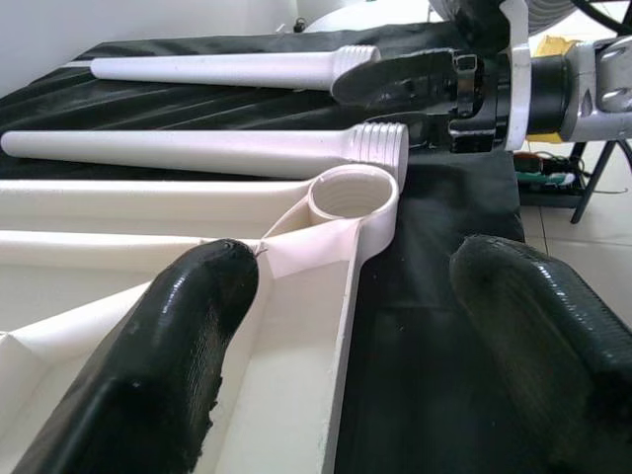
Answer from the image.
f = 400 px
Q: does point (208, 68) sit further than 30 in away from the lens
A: no
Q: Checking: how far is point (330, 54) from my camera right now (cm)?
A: I'd say 43.1 cm.
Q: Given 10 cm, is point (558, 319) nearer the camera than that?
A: yes
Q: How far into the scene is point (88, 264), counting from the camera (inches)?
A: Around 11.1 in.
